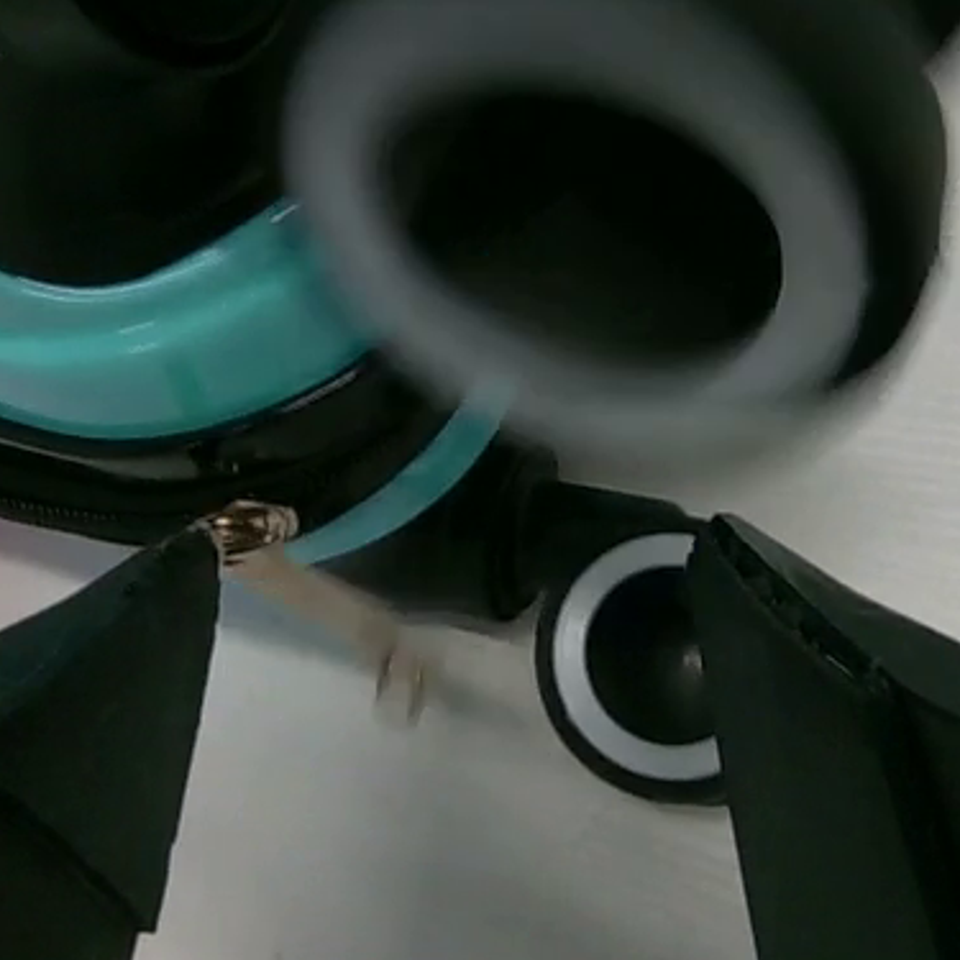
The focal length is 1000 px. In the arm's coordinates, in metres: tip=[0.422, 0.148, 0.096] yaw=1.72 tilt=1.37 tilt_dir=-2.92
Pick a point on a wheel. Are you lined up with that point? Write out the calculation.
Wheel: pixel (615, 648)
Where the gripper would land, going straight down: (551, 658)
Error right in the image ≈ 0.012 m
Error up in the image ≈ 0.001 m
Image right, in the arm's axes = (cos(yaw), sin(yaw)) = (cos(1.72), sin(1.72)) = (-0.149, 0.989)
Image up, in the arm's axes = (-sin(yaw), cos(yaw)) = (-0.989, -0.149)
Move = error right * image right + error up * image up = 0.012 * (-0.149, 0.989) + 0.001 * (-0.989, -0.149) = (-0.003, 0.012) m
New position = tip + move = (0.422, 0.148) + (-0.003, 0.012) = (0.419, 0.160) m
Length of the move = sqrt((-0.003)^2 + 0.012^2) = 0.012 m
Lined up (within 0.02 m)? 0.012 < 0.02, so yes
